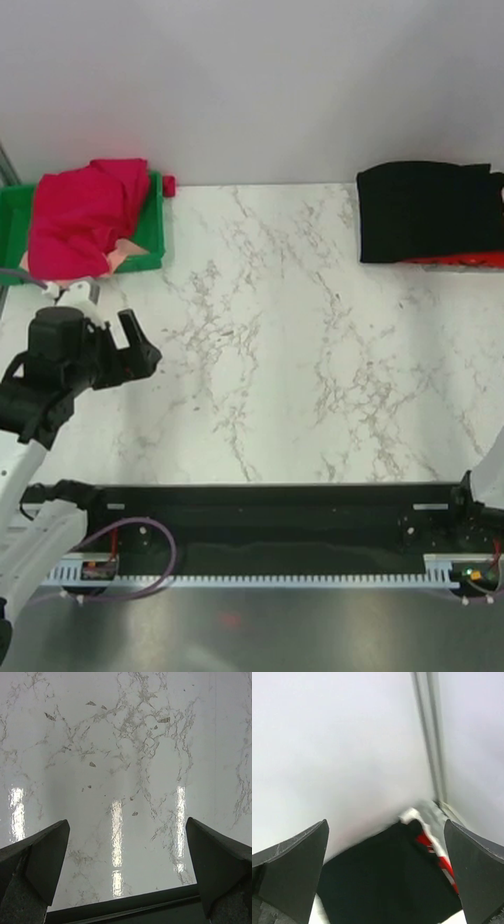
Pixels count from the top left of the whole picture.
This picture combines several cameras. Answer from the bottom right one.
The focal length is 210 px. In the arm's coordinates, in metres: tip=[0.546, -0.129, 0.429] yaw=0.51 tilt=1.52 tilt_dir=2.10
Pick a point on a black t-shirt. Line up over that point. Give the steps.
Black t-shirt: pixel (384, 882)
Going straight down, the gripper lands at: (441, 906)
Error right in the picture ≈ -0.115 m
Error up in the picture ≈ 0.055 m
Picture right, in the arm's axes = (cos(yaw), sin(yaw)) = (cos(0.51), sin(0.51)) = (0.873, 0.488)
Picture up, in the arm's axes = (-sin(yaw), cos(yaw)) = (-0.488, 0.873)
Move = error right × picture right + error up × picture up = -0.115 × (0.873, 0.488) + 0.055 × (-0.488, 0.873) = (-0.127, -0.008) m
Goal = tip + move = (0.546, -0.129) + (-0.127, -0.008) = (0.419, -0.137) m
Length of the move = √((-0.127)² + (-0.008)²) = 0.127 m
Lined up before the move (within 0.02 m)? 0.127 ≥ 0.02, so no
